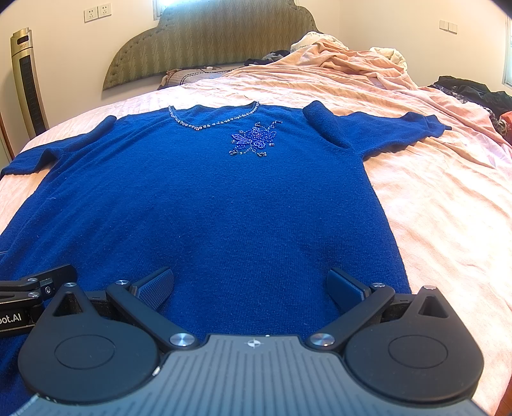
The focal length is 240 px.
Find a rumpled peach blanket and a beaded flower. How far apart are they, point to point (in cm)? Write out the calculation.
Rumpled peach blanket: at (352, 64), depth ~ 71.9 cm
Beaded flower: at (253, 139), depth ~ 29.5 cm
Gap in the image plane ~ 60.5 cm
Depth gap = 71.9 - 29.5 = 42.4 cm
Straight-line distance = sqrt(gap in the image plane**2 + depth gap**2) = sqrt(60.5**2 + 42.4**2) = 73.9 cm
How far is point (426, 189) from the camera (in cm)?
21.3
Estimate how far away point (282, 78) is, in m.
0.685
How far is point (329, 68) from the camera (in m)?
0.769
